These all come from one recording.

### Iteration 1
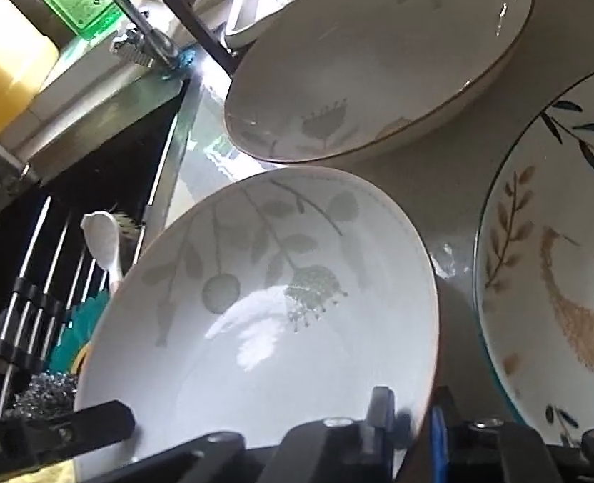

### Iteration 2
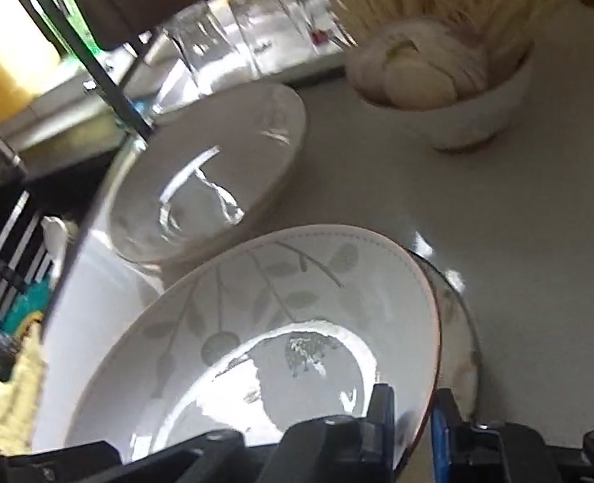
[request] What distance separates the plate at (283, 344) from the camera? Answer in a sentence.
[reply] The plate at (283, 344) sits 22 centimetres from the camera.
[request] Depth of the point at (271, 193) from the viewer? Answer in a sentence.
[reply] The point at (271, 193) sits 35 centimetres from the camera.
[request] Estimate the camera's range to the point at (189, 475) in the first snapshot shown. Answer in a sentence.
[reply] The point at (189, 475) in the first snapshot shown has a depth from the camera of 8 centimetres.
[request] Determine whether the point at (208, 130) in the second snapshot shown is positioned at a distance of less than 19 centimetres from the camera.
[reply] No
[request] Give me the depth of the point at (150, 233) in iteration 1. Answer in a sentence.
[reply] The photo places the point at (150, 233) in iteration 1 at a depth of 36 centimetres.
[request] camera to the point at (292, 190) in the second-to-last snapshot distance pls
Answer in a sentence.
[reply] Looking through the camera, the point at (292, 190) in the second-to-last snapshot is about 20 centimetres away.
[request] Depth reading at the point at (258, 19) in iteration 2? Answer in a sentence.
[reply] Seen from the camera, the point at (258, 19) in iteration 2 lies at a depth of 49 centimetres.
